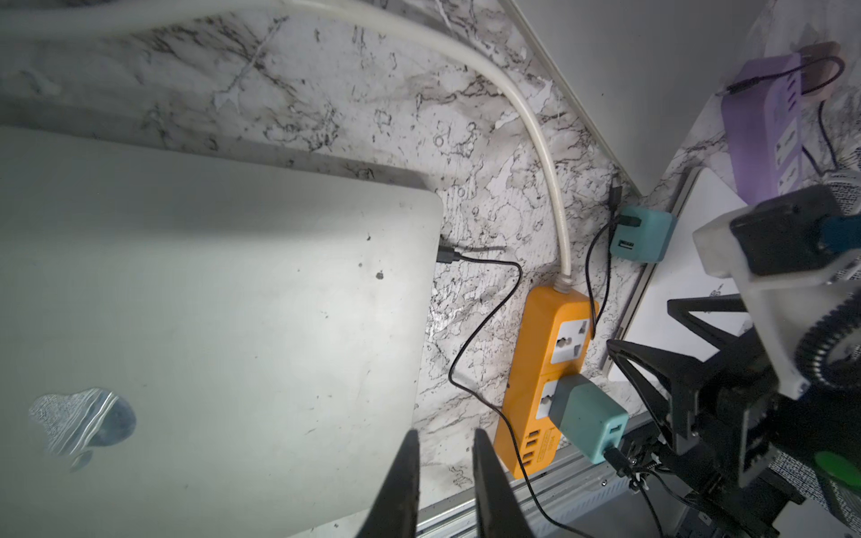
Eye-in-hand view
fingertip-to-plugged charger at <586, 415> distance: 7 inches
